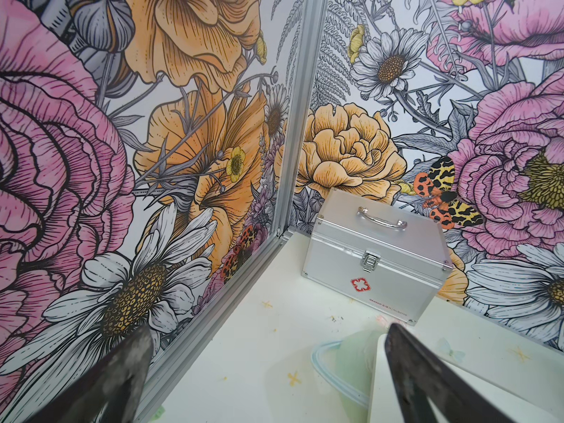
The silver case at [376, 252] further away than the spot at pixel [5, 88]? Return JSON.

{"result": true}

In this picture, how far from the camera is the spot at pixel [181, 81]? Measure in centimetres. Return JSON.

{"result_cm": 27.2}

Which has more distance from the camera: the spot at pixel [62, 49] or the spot at pixel [213, 350]? Return JSON.

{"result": "spot at pixel [213, 350]"}

How long would a straight line from the spot at pixel [62, 49] to the silver case at [376, 252] be? Measure in centimetres. Return JSON.

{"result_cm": 49.9}

The spot at pixel [68, 17] is less than 36 cm from camera, true? Return JSON.

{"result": true}

Is the spot at pixel [350, 203] less than 40 cm away from where the picture was taken? Return JSON.

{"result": false}

